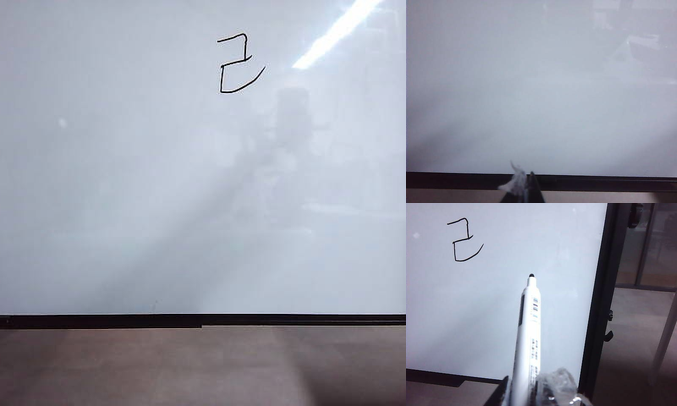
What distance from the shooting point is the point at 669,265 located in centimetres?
271.1

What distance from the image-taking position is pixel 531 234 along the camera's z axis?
36.6 cm

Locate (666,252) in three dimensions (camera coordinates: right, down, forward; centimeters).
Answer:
(171.5, -71.0, 264.3)

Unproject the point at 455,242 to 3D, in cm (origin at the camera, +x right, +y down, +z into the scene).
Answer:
(-17.0, -12.2, 38.5)

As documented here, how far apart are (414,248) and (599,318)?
401mm

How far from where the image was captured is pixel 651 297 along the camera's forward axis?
106.43 inches

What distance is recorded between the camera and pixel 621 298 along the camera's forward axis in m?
2.654

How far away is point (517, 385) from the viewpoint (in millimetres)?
96

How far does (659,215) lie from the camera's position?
2473 millimetres

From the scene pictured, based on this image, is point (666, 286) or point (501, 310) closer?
point (501, 310)

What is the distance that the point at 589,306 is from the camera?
417 millimetres

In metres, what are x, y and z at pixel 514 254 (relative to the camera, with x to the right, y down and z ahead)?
(-0.054, -0.099, 0.384)

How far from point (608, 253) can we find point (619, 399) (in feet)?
3.798

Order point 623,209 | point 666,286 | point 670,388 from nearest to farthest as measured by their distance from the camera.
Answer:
point 623,209 < point 670,388 < point 666,286

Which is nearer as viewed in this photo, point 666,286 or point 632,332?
point 632,332

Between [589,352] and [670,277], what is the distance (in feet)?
9.655

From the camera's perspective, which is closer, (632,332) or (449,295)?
(449,295)

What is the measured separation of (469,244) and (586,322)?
0.962 feet

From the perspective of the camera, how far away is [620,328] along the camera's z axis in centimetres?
195.1

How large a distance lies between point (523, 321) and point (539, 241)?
28.0 cm

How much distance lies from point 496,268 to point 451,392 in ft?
1.216

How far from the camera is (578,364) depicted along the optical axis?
1.597ft

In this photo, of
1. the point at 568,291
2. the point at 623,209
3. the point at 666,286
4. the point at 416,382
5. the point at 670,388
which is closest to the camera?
the point at 623,209
